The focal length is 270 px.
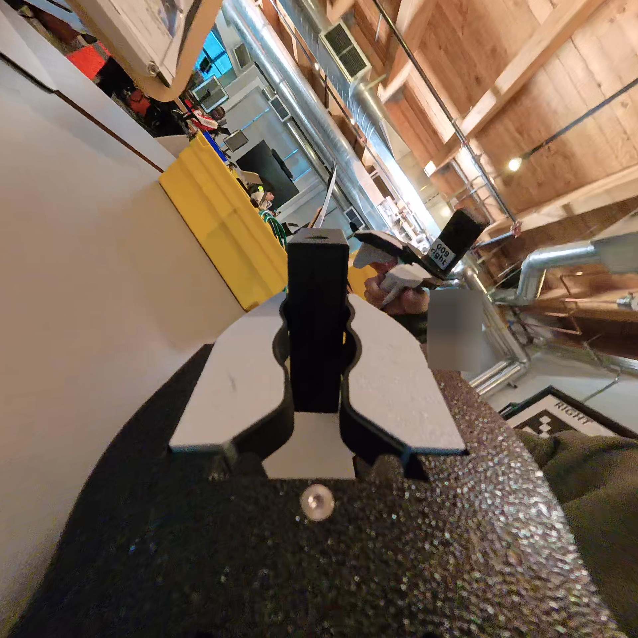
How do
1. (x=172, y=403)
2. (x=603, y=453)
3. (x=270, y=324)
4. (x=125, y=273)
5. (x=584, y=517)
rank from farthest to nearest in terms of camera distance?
(x=603, y=453) → (x=584, y=517) → (x=125, y=273) → (x=270, y=324) → (x=172, y=403)

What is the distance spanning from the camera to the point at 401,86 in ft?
12.46

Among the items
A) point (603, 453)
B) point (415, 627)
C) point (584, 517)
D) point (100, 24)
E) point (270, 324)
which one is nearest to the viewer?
point (415, 627)

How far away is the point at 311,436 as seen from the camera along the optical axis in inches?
12.69

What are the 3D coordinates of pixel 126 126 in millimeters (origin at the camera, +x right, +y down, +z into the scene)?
(-339, -339, 471)

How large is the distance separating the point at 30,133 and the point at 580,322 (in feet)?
14.85

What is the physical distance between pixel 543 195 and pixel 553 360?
2.12 metres

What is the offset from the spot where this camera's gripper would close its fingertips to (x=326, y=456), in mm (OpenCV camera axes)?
(10, 177, 181)

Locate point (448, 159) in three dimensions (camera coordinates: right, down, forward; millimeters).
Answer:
(1708, -2097, 3523)

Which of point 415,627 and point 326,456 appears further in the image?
point 326,456

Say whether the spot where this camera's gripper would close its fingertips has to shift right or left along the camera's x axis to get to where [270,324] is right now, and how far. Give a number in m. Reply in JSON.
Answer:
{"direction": "left", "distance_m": 0.018}

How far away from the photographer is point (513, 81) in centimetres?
218.3

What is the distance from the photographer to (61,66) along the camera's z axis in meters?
0.37

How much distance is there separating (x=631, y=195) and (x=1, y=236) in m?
3.21

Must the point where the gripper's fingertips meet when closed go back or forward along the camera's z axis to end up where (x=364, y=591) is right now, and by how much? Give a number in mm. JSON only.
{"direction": "back", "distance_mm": 104}

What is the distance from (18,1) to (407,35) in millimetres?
3270

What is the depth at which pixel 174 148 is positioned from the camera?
113.26 inches

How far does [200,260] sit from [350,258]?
0.70 metres

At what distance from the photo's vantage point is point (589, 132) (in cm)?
230.2

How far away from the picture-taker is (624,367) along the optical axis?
2.73m

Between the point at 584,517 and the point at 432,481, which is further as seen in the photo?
the point at 584,517

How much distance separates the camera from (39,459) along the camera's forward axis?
3.66 inches

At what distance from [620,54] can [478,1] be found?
1.32 meters

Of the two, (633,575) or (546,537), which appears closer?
(546,537)

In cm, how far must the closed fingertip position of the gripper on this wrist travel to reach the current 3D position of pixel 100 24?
32.9

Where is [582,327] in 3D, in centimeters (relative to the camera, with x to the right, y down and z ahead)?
(316.9, 10.2, 322.6)

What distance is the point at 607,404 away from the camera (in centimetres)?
267.6
